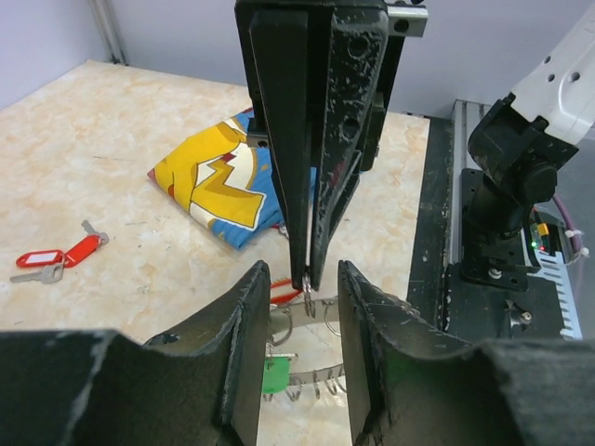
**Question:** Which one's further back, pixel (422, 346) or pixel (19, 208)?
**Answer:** Pixel (19, 208) is more distant.

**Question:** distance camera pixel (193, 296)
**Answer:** 37.6 centimetres, roughly.

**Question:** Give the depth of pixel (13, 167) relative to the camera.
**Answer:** Around 51.0 centimetres.

